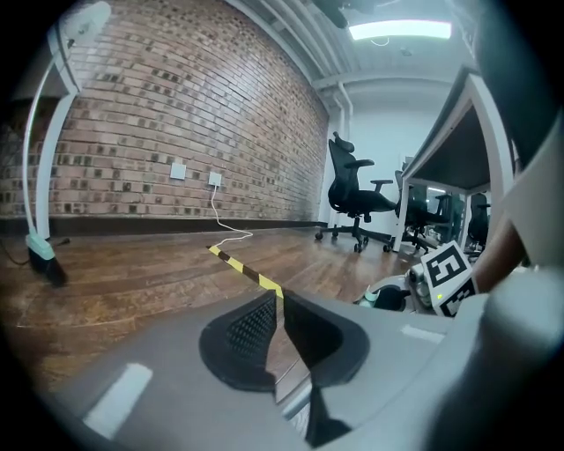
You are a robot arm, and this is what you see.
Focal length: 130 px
more remote of the office chair near 352,190 and the spot at pixel 324,190 ... spot at pixel 324,190
distance from camera to the spot at pixel 352,150 (meters) ... 1.35
the spot at pixel 174,175 depth from viewpoint (meters) ... 0.65
distance between the office chair near 352,190 and the spot at pixel 174,175 (meters) ... 1.27
the spot at pixel 257,133 → the spot at pixel 300,114 length (meters) ... 0.91
camera proximity the spot at pixel 257,133 vs the spot at pixel 300,114 ... spot at pixel 257,133
the spot at pixel 204,289 or the spot at pixel 354,121 nearer camera ... spot at pixel 204,289
